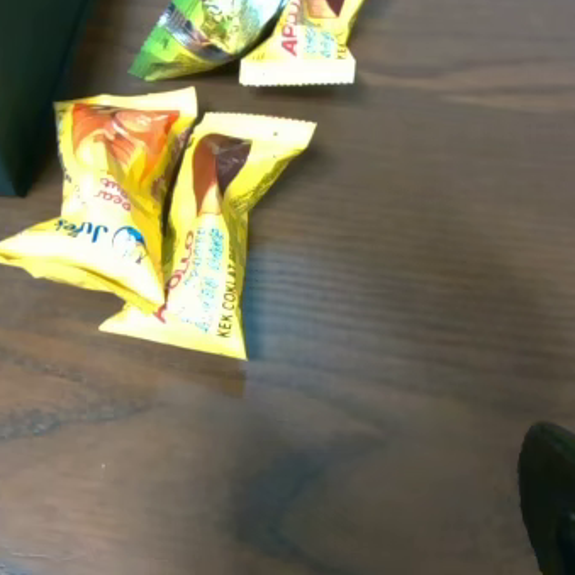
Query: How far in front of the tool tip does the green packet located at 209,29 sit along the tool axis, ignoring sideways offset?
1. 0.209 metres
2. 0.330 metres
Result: 1
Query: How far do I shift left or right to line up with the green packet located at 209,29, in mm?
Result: Left: 18 millimetres
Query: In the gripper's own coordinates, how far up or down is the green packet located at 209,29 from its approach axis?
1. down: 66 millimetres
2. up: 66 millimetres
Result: 2
